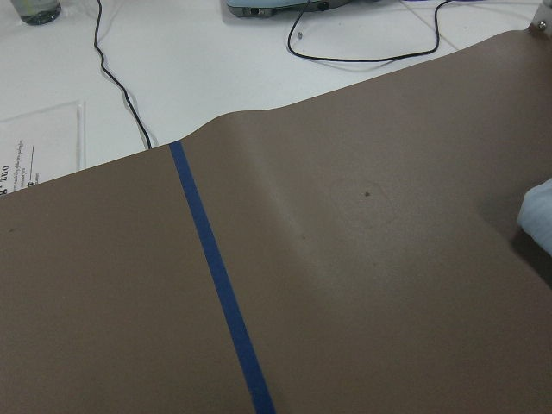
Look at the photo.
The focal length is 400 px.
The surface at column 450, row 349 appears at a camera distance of 8.9 inches.
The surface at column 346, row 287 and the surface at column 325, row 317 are 0.9 inches apart.
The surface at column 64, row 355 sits 9.5 inches from the camera.
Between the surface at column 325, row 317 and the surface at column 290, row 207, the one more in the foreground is the surface at column 325, row 317.
